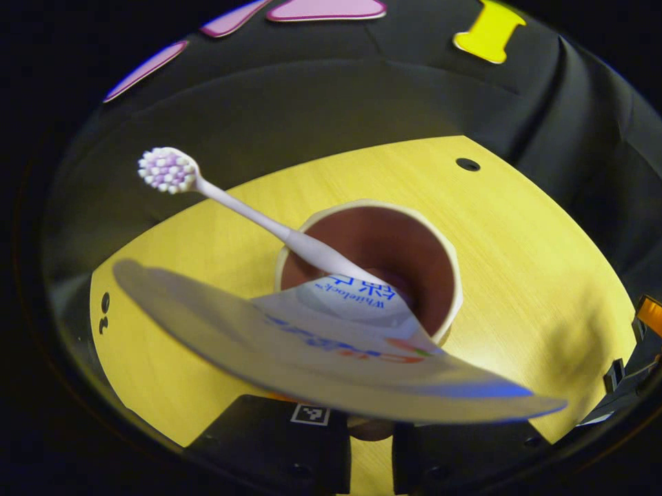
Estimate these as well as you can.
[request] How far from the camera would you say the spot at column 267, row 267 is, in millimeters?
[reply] ~250 mm
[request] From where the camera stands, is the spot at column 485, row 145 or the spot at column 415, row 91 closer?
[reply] the spot at column 415, row 91
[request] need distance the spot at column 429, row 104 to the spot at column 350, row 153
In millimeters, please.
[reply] ~176 mm
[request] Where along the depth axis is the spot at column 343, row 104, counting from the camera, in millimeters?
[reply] ~250 mm
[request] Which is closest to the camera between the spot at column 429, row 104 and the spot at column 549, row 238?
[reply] the spot at column 549, row 238
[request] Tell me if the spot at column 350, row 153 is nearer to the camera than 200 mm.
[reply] nope
